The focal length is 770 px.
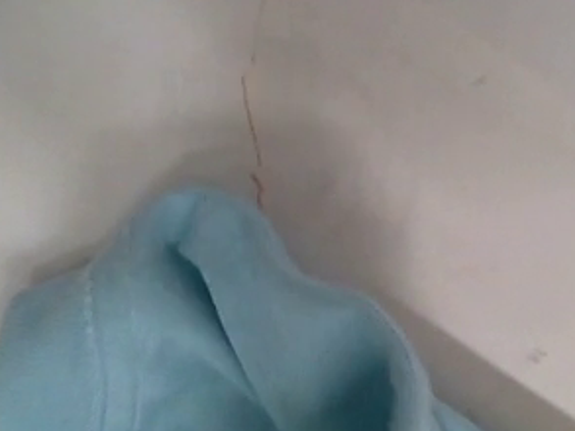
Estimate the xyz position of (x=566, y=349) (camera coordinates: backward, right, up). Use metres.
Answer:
(-0.151, 0.056, -0.027)

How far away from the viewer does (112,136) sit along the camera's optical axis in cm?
14.1

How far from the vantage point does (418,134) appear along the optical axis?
0.14m

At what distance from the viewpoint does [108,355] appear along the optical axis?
14.1 cm

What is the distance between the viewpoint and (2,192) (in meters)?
0.14

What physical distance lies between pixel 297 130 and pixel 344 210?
17mm

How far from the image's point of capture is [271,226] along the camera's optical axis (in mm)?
145

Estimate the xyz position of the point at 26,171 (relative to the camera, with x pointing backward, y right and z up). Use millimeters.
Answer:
(-141, -47, 8)

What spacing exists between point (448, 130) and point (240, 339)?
0.05 metres

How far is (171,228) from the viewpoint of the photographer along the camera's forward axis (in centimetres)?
13.6

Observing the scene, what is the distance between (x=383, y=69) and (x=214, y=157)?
0.04 metres

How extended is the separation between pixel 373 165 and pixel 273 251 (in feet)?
0.09

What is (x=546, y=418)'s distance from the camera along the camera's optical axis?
0.503ft

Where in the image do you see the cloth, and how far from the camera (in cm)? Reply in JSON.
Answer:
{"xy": [261, 386], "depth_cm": 13.6}

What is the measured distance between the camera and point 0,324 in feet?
0.47
